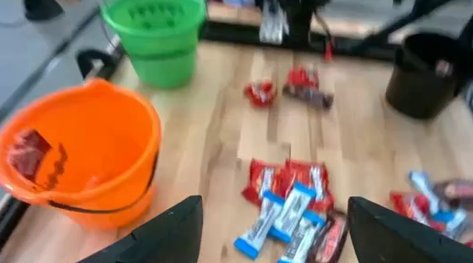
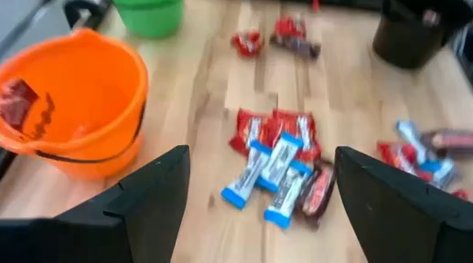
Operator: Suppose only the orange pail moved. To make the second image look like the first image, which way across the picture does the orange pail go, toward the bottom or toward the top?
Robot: toward the bottom
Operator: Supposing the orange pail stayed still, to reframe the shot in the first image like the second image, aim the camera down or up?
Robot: down
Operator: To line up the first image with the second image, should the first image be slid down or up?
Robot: up
